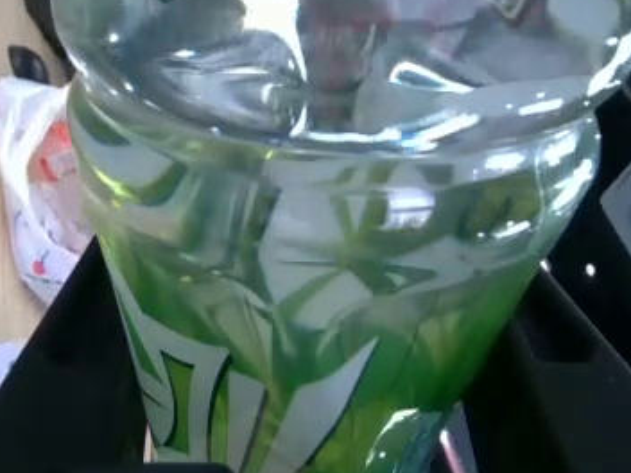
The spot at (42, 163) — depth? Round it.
64 centimetres
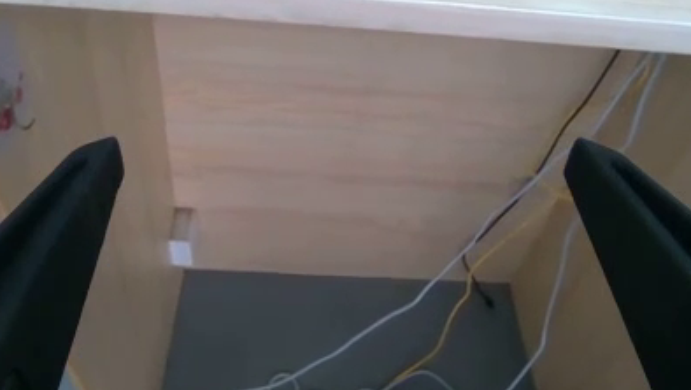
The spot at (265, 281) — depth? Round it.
127 centimetres
